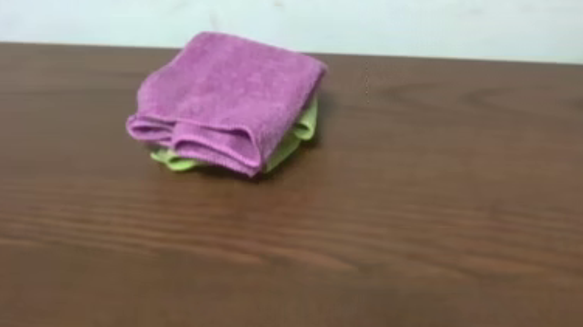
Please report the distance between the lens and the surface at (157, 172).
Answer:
43.6 centimetres
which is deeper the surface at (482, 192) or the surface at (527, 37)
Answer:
the surface at (527, 37)
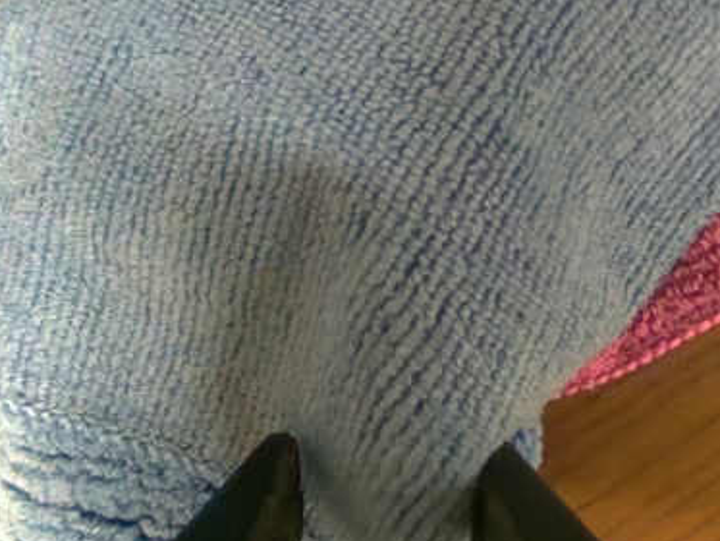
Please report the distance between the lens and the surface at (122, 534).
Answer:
11.0 centimetres
